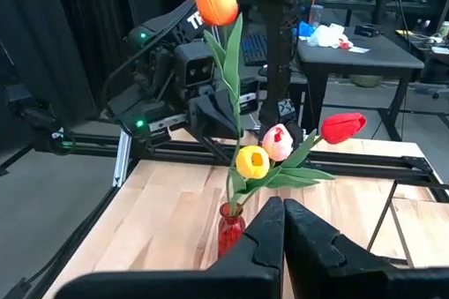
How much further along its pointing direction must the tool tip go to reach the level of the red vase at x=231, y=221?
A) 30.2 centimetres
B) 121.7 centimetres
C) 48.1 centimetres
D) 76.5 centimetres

A)

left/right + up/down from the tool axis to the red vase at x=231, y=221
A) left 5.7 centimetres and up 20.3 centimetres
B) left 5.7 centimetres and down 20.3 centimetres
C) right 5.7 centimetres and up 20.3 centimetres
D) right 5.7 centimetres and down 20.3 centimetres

B)

